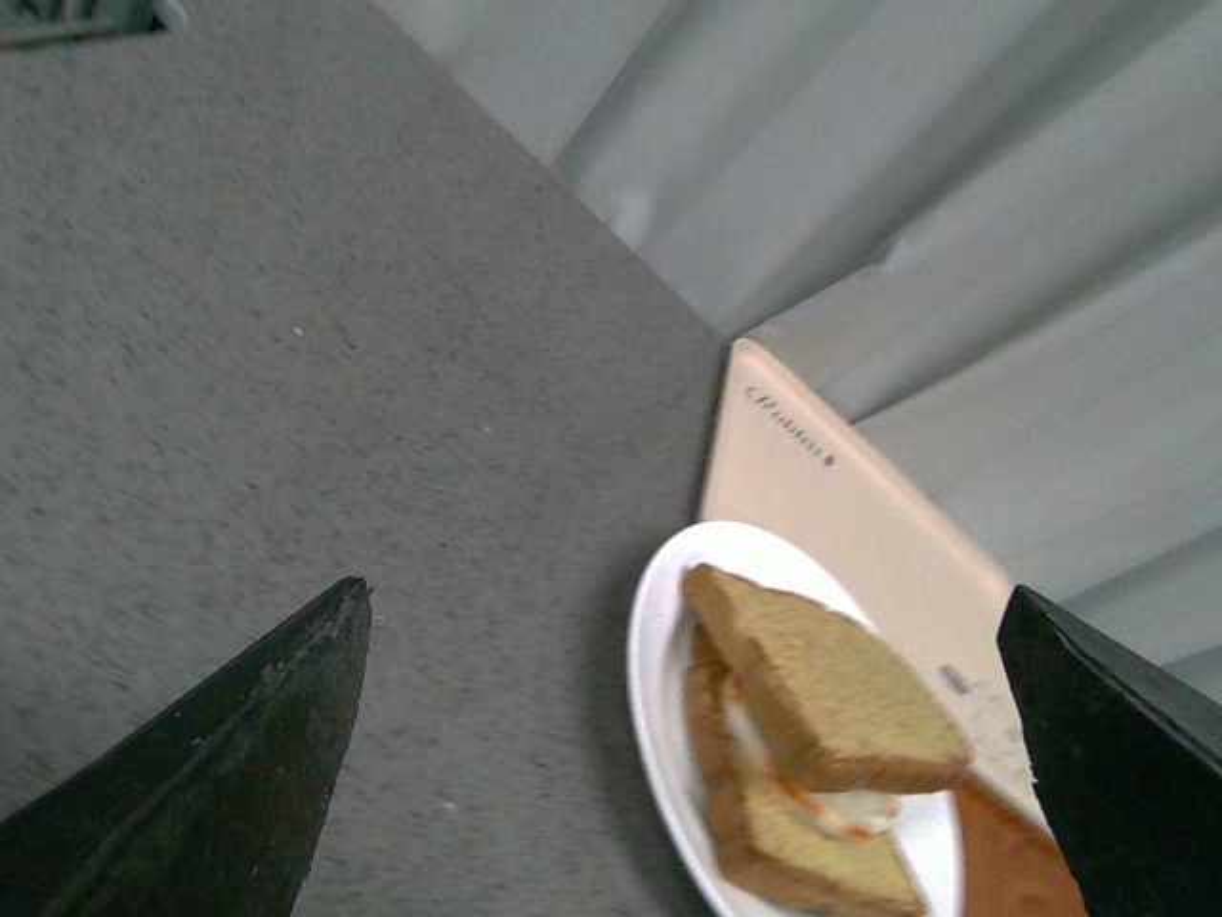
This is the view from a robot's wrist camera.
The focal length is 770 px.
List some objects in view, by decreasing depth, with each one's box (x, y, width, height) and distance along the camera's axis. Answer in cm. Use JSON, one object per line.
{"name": "white curtain", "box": [380, 0, 842, 699], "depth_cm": 53.1}
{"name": "white plate", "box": [628, 522, 334, 395], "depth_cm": 35.1}
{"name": "sandwich", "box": [684, 564, 286, 353], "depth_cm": 29.8}

